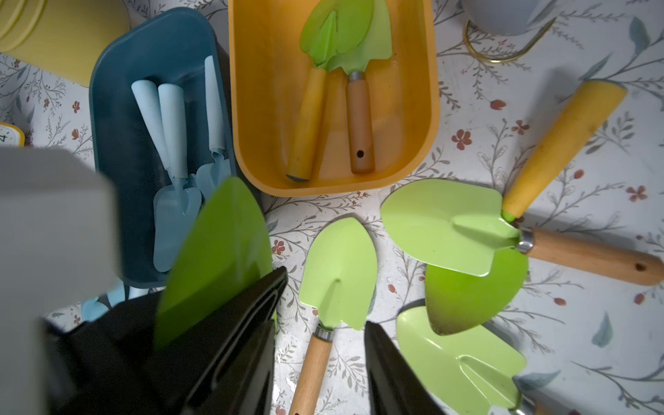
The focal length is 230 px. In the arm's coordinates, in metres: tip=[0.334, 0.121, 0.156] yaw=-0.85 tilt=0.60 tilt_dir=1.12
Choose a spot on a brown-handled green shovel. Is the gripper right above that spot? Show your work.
Brown-handled green shovel: at (338, 273)
Spot straight below the gripper: (361, 270)
Offset right in the image ≈ -0.024 m
Offset up in the image ≈ -0.004 m
Image right, in the arm's axes = (cos(yaw), sin(yaw)) = (cos(-0.85), sin(-0.85)) = (0.660, -0.751)
Image up, in the arm's axes = (-sin(yaw), cos(yaw)) = (0.751, 0.660)
Move = offset right · image right + offset up · image up = -0.024 · (0.660, -0.751) + (-0.004) · (0.751, 0.660) = (-0.019, 0.015) m
Goal = tip + move = (0.334, 0.121) + (-0.019, 0.015) = (0.315, 0.136) m
Length of the move = √((-0.019)² + 0.015²) = 0.024 m
Lined up (within 0.02 m)? 0.024 ≥ 0.02, so no
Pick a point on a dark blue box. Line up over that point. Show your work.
Dark blue box: at (119, 108)
Spot straight below the gripper: (361, 270)
Offset right in the image ≈ -0.277 m
Offset up in the image ≈ 0.168 m
Image right, in the arm's axes = (cos(yaw), sin(yaw)) = (cos(-0.85), sin(-0.85)) = (0.660, -0.751)
Image up, in the arm's axes = (-sin(yaw), cos(yaw)) = (0.751, 0.660)
Move = offset right · image right + offset up · image up = -0.277 · (0.660, -0.751) + 0.168 · (0.751, 0.660) = (-0.057, 0.319) m
Goal = tip + move = (0.334, 0.121) + (-0.057, 0.319) = (0.277, 0.440) m
Length of the move = √((-0.057)² + 0.319²) = 0.324 m
Lined up before the move (within 0.02 m)? 0.324 ≥ 0.02, so no
